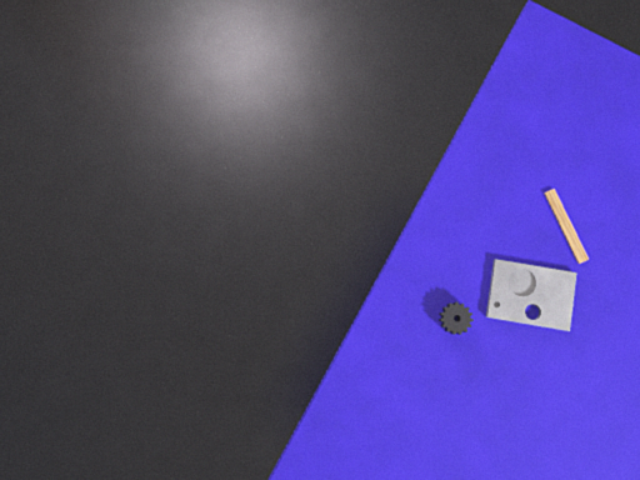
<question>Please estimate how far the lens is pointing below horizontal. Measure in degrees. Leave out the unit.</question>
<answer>83</answer>
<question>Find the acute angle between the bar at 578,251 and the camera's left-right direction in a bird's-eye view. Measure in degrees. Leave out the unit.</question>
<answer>67</answer>
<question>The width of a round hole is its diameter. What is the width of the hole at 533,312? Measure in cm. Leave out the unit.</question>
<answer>2.1</answer>
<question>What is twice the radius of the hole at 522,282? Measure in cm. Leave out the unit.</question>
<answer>3.5</answer>
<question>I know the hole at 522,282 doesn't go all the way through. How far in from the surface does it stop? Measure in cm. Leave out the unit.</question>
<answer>0.4</answer>
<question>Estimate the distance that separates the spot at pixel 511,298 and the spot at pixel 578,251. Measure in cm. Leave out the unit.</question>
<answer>10.6</answer>
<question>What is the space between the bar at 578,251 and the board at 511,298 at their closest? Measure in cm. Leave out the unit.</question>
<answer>1.3</answer>
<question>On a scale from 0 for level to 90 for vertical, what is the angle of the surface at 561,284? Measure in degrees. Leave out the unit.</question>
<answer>0</answer>
